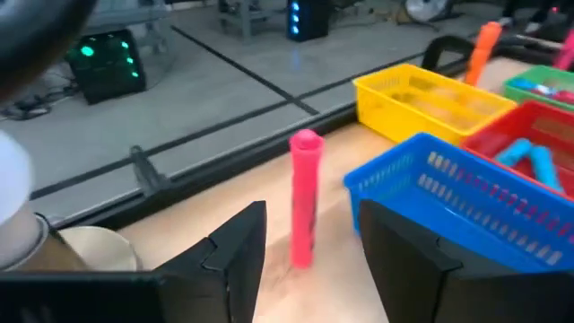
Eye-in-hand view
Q: If the camera may only move in a straight line, which of the pink marker at (306, 143) or the blue marker at (513, 153) is the longer trip to bump?
A: the blue marker
Q: Which one, the blue marker at (513, 153) or the pink marker at (306, 143), is not the leftmost of the two?
A: the blue marker
Q: Reading the scene left to right like a line of text, which comes first, the pink marker at (306, 143) or the blue marker at (513, 153)?
A: the pink marker
Q: If the only one of the blue marker at (513, 153) and the pink marker at (306, 143) left unmoved is the one nearest the lens, is the pink marker at (306, 143) left unmoved?
A: yes
